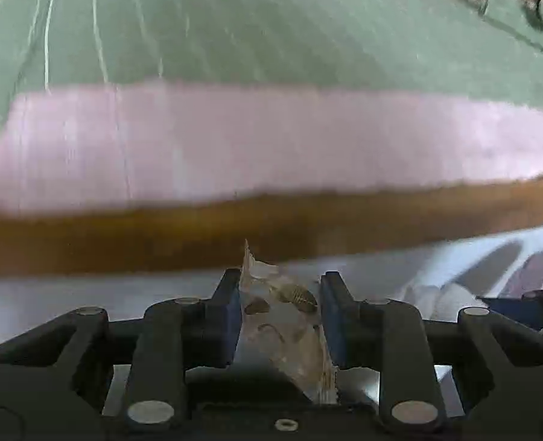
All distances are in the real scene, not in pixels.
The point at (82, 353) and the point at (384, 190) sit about 0.18 m from each other.
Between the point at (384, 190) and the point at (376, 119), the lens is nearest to the point at (384, 190).
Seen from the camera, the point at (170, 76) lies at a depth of 0.22 m.
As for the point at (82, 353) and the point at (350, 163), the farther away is the point at (350, 163).
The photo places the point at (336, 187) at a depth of 0.21 m.
